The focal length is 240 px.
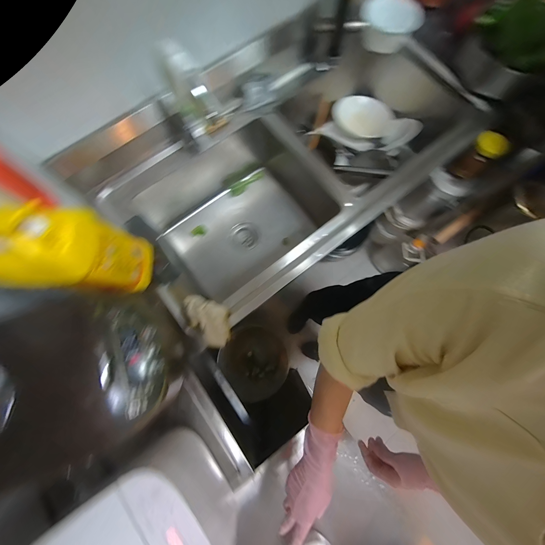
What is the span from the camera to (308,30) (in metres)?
0.711

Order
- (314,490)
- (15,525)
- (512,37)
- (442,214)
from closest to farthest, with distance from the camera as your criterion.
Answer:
(314,490), (15,525), (512,37), (442,214)

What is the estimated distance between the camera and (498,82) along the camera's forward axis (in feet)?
2.303

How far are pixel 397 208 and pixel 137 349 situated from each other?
1167 millimetres

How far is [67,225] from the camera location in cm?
38.8

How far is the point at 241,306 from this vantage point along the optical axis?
65.2 cm

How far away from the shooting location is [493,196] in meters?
0.843

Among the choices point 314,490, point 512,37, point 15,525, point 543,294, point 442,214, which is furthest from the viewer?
point 442,214

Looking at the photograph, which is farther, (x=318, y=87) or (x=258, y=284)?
(x=318, y=87)

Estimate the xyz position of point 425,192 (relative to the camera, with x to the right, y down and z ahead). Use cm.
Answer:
(60.3, -31.4, 93.7)

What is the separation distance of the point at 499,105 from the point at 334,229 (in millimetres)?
674

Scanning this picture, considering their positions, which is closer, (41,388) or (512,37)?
(41,388)

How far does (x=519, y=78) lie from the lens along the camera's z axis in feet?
2.210

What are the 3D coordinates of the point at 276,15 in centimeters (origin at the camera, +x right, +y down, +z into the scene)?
(1.5, -86.8, 80.4)

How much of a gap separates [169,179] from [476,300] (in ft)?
3.010

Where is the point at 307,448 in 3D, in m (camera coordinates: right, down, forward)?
(0.063, 0.316, 0.427)

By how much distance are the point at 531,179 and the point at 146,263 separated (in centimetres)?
109.0

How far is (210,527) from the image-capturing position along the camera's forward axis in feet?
1.199

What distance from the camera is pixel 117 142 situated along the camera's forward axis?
841mm

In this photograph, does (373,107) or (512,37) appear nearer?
(512,37)

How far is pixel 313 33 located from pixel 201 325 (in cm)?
91.3

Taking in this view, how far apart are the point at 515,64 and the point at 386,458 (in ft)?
3.432

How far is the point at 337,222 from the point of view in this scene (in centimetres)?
66.9
